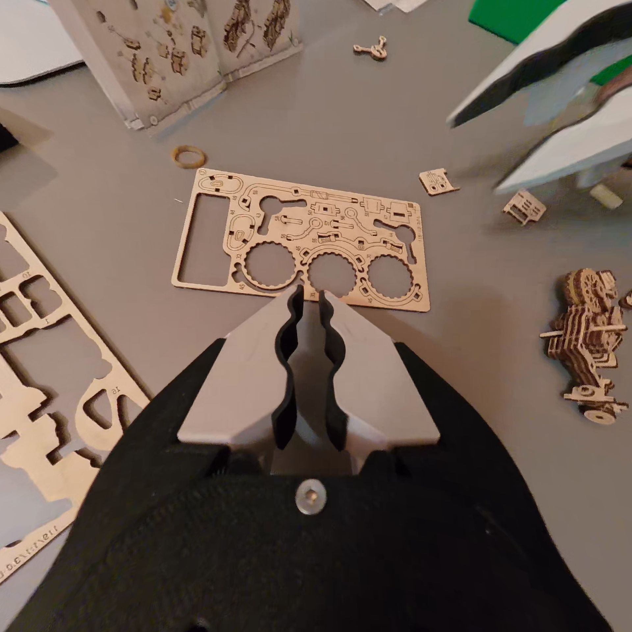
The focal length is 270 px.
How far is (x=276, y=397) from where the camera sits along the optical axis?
2.91 inches

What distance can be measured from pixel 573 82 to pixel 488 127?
0.372ft

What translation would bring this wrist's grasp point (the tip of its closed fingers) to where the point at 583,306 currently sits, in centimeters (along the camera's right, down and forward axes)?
(17.7, 0.8, 2.3)

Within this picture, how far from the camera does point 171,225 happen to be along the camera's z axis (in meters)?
0.170

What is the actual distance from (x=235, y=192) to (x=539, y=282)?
0.240 metres

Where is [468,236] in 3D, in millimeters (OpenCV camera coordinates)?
(121, -63, 210)

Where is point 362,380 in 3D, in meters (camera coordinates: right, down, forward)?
(0.014, 0.019, 0.080)

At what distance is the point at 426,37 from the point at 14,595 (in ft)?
1.668

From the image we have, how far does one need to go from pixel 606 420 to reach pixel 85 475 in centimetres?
29.0

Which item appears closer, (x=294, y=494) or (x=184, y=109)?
(x=294, y=494)

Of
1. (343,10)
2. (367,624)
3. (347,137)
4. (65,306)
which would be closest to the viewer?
(367,624)

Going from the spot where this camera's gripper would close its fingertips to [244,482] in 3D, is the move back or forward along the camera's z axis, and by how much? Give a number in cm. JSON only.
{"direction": "back", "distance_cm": 10.1}

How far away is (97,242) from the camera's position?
159 millimetres

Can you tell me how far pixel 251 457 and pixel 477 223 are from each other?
0.785 feet

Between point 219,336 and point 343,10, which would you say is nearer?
point 219,336

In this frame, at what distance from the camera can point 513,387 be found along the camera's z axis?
176 mm

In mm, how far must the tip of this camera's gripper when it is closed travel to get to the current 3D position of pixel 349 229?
66

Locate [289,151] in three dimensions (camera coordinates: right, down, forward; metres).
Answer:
(-0.020, -0.128, 0.205)

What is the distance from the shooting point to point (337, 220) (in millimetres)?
193

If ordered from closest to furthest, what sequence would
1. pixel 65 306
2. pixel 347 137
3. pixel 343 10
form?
pixel 65 306 < pixel 347 137 < pixel 343 10

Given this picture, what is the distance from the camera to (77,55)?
7.56 inches

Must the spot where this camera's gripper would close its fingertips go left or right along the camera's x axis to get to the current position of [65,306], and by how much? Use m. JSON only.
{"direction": "left", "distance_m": 0.134}

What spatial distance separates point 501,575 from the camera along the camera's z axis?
4.1cm

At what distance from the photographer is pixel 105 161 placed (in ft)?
0.577

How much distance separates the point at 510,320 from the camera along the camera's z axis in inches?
7.59

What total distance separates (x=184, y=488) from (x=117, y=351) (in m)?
0.120

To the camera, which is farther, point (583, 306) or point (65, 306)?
point (583, 306)
